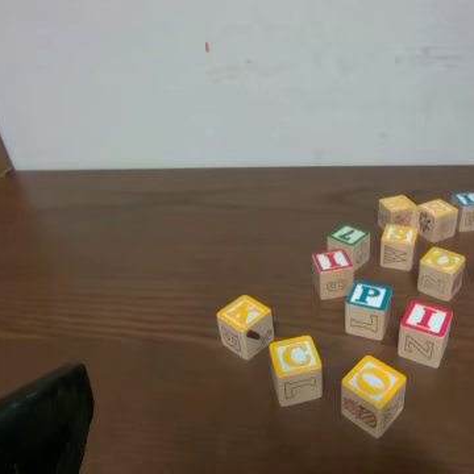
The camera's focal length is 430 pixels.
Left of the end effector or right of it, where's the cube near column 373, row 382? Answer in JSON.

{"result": "right"}

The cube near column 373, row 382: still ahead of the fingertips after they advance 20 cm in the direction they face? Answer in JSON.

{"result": false}

